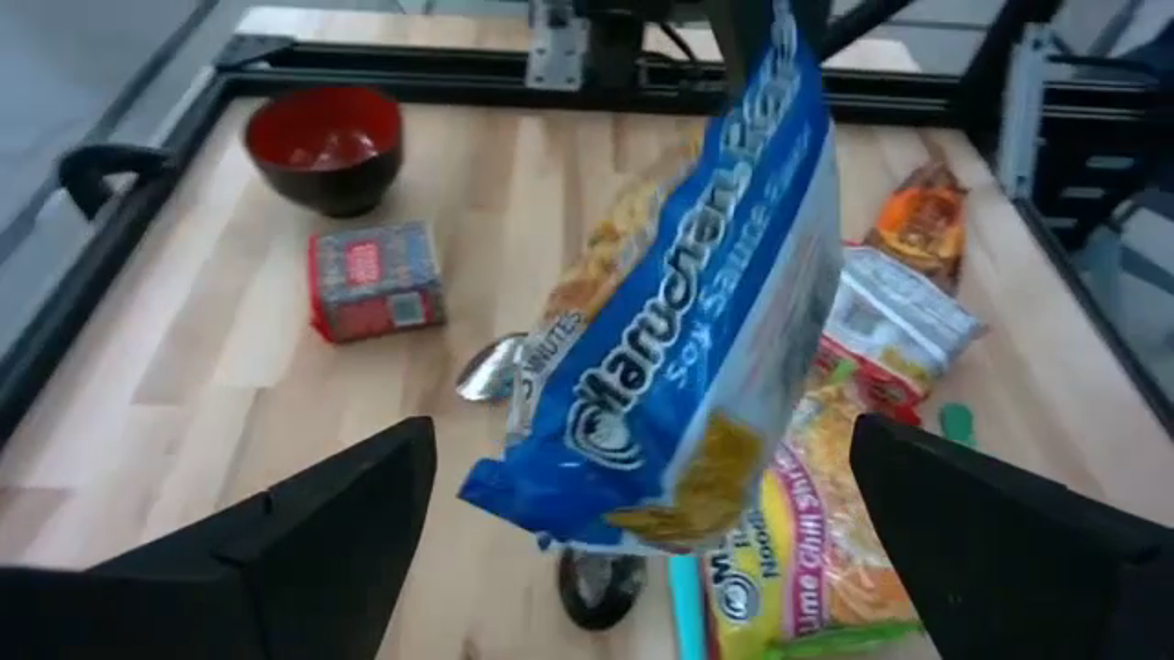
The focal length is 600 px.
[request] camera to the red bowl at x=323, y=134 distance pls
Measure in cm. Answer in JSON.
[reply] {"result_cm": 47.3}
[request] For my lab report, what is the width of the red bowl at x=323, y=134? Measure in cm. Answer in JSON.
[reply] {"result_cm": 11.0}
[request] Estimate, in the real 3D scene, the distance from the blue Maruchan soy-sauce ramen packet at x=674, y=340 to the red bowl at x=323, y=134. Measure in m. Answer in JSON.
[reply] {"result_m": 0.467}
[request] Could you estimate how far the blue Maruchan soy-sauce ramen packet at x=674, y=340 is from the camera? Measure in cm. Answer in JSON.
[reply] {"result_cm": 9.9}
